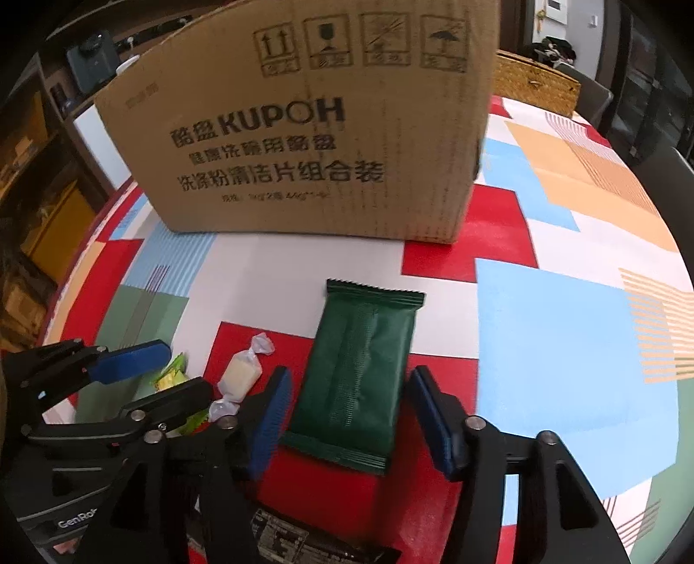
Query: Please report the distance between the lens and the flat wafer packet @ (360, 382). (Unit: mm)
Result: Depth: 118 mm.
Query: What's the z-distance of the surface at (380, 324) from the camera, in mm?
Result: About 131 mm.
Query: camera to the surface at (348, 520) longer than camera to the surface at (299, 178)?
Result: no
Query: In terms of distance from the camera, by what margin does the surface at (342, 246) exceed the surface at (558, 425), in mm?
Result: Something like 70 mm.
